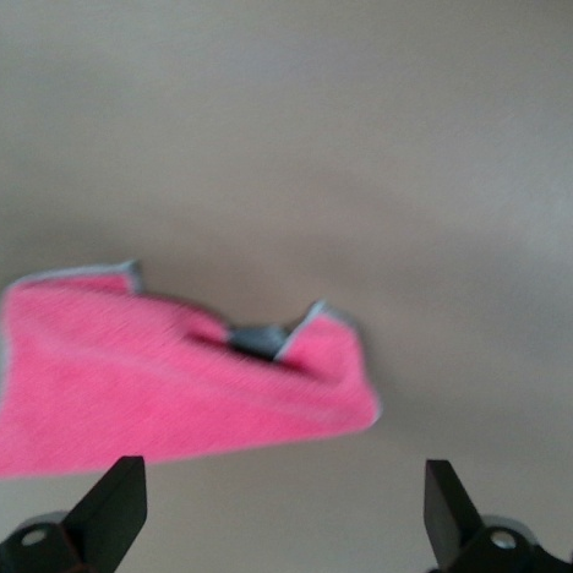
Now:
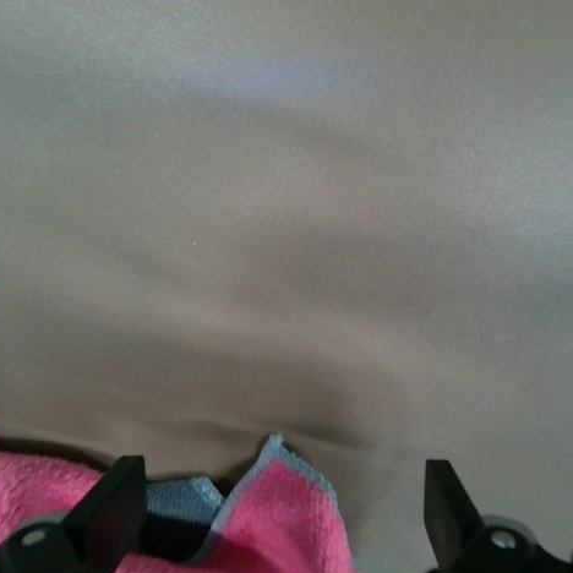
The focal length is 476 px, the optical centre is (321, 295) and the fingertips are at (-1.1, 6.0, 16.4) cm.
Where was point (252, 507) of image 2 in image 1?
[306, 337]
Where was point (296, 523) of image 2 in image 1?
[332, 346]
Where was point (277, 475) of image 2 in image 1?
[321, 321]
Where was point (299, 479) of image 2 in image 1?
[335, 322]
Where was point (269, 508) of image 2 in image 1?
[316, 338]
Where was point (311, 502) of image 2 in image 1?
[341, 335]
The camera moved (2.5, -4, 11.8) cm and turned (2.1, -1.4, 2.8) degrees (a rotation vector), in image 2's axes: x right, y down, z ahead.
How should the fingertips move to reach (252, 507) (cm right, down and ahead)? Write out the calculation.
Match in image 1: (306, 337)
Lens distortion: small
Corrected for the turn = (306, 337) rotated by (-2.1, 1.4, -2.8) degrees = (320, 355)
Disparity in y = 355 − 507 = -152 px
Pixels from centre = 355 − 295 = 60 px
Depth = (focal length × move down − pixels from centre × move ahead) / disparity = (476 × (-4) − 60 × 11.8) / (-152) = (-1904 − 708) / (-152) = -2612 / (-152) = 17.2 cm
Right of the camera = (x − centre x) × depth / focal length = (252 − 321) × 17.2 / 476 = -2.5 cm
Down from the camera = (y − centre y) × depth / focal length = (507 − 295) × 17.2 / 476 = 7.7 cm
From the fingertips = (right, down, depth) − fingertips = (-2.5, 7.7, 17.2) − (-1.1, 6.0, 16.4) = (-1.4, 1.7, 0.8) cm
If I closed now, would that point be between the fingertips? no
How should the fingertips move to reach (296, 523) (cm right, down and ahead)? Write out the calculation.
Match in image 1: (332, 346)
Lens distortion: small
Corrected for the turn = (332, 346) rotated by (-2.1, 1.4, -2.8) degrees = (347, 363)
Disparity in y = 363 − 523 = -160 px
Pixels from centre = 363 − 295 = 68 px
Depth = (focal length × move down − pixels from centre × move ahead) / disparity = (476 × (-4) − 68 × 11.8) / (-160) = (-1904 − 802.4) / (-160) = -2706.4 / (-160) = 16.9 cm
Right of the camera = (x − centre x) × depth / focal length = (296 − 321) × 16.9 / 476 = -0.9 cm
Down from the camera = (y − centre y) × depth / focal length = (523 − 295) × 16.9 / 476 = 8.1 cm
From the fingertips = (right, down, depth) − fingertips = (-0.9, 8.1, 16.9) − (-1.1, 6.0, 16.4) = (0.2, 2.1, 0.5) cm
If I closed now, would that point be between the fingertips? no
